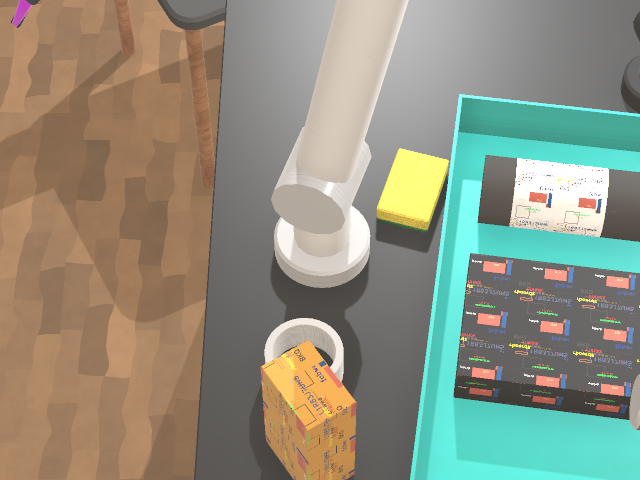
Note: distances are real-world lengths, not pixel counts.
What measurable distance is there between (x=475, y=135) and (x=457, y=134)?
0.319 ft

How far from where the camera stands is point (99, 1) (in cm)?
314.0

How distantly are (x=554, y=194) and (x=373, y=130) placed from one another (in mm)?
292

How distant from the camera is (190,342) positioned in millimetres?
2661

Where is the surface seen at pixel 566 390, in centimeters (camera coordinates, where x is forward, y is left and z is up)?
(175.5, -28.6, -17.5)

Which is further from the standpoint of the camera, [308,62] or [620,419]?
[308,62]

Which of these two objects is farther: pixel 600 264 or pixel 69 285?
pixel 69 285

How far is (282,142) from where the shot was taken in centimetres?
204.2

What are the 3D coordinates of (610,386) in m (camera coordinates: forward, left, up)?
(1.752, -0.337, -0.170)

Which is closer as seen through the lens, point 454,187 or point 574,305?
point 574,305

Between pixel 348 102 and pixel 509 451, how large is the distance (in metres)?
0.46

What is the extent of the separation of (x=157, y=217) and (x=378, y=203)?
0.95 m

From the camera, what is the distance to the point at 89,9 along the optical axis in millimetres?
3127

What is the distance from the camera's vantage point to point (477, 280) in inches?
72.21

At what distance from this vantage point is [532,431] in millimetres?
1783

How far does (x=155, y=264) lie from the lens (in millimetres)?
2757

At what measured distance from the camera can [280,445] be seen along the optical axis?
5.673 feet
